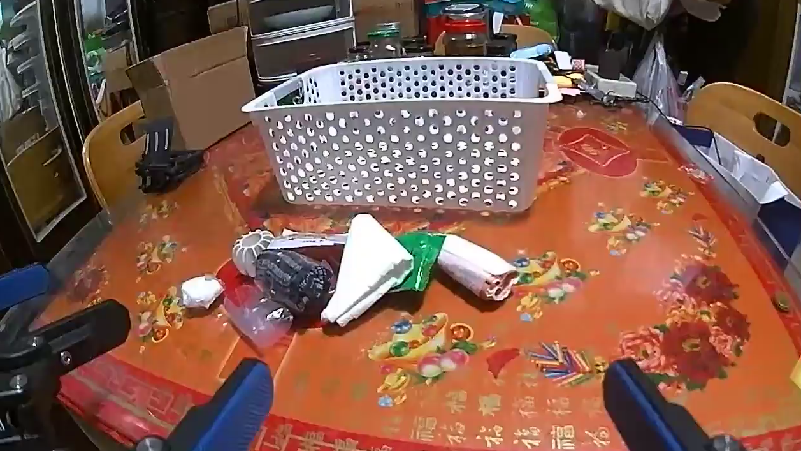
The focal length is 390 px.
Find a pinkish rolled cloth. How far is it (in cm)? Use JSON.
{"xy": [480, 270], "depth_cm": 28.1}
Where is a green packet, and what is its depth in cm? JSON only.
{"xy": [419, 258], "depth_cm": 29.6}
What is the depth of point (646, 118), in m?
0.64
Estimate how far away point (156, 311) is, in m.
0.29
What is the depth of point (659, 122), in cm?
63.1
